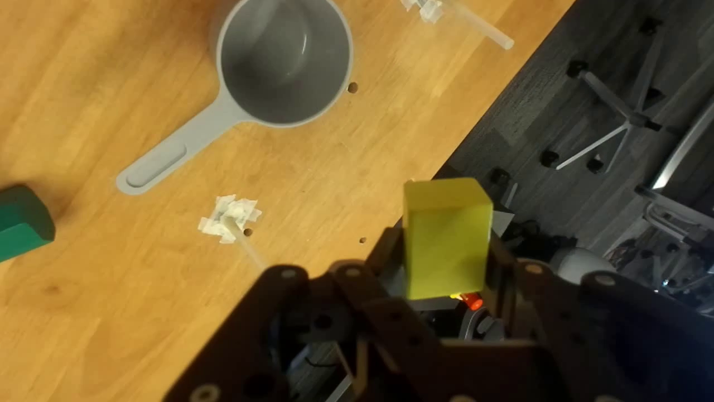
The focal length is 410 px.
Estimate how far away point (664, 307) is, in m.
0.11
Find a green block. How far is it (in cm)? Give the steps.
Pixel: (25, 219)
Opposite edges: (27, 187), (27, 251)
Size in the image = 251 - 187 = 64 px
Actual size ≈ 4.1 cm
Depth = focal length * actual size / size in the image = 410 * 4.1 / 64 = 26.3 cm
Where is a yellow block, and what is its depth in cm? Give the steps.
Pixel: (447, 204)
Opposite edges: (447, 179), (450, 294)
Size in the image = sqrt((450 - 447)^2 + (294 - 179)^2) = 115 px
Actual size ≈ 4.1 cm
Depth = focal length * actual size / size in the image = 410 * 4.1 / 115 = 14.6 cm
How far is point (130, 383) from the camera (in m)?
0.41
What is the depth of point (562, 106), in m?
1.64
